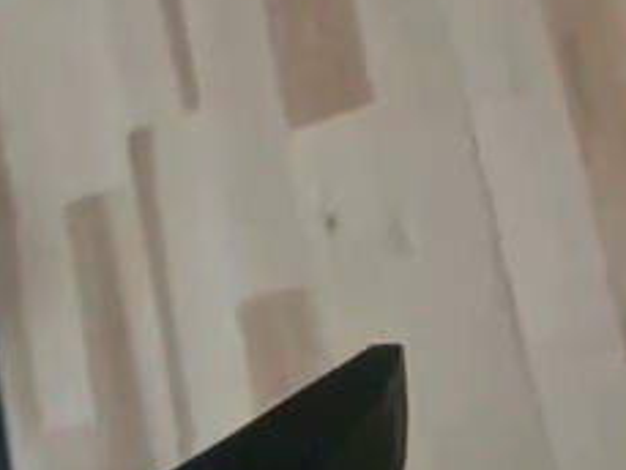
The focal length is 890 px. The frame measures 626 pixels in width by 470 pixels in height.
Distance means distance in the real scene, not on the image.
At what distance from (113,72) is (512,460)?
28.5cm

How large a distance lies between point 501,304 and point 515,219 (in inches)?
1.49

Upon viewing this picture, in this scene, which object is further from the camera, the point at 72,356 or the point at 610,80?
the point at 72,356

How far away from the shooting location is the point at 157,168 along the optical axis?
474mm

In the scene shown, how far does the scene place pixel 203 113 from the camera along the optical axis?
0.47 meters

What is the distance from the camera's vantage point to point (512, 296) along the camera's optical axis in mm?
380

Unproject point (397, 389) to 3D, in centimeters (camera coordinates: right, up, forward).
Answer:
(1.0, -1.7, 9.9)

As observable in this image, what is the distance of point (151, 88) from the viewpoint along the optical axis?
480mm

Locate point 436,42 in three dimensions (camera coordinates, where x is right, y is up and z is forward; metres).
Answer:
(0.058, 0.090, 0.409)

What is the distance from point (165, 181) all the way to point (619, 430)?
0.833ft

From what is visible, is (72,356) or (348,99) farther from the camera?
(72,356)

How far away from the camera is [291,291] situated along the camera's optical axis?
432mm

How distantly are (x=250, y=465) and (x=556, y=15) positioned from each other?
1.144 ft

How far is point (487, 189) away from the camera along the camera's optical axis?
1.281 feet

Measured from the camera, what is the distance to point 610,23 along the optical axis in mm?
371

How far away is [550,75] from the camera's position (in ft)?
1.25

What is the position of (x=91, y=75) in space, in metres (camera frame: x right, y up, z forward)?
(-0.110, 0.083, 0.499)

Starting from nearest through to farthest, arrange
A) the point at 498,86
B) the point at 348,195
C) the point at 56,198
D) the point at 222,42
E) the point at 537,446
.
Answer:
the point at 537,446 < the point at 498,86 < the point at 348,195 < the point at 222,42 < the point at 56,198

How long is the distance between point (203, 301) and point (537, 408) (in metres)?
0.17

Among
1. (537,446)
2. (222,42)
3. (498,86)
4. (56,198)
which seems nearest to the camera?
(537,446)

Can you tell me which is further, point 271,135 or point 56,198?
point 56,198

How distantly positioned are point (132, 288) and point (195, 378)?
0.190ft

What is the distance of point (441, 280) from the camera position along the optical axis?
39.7 centimetres
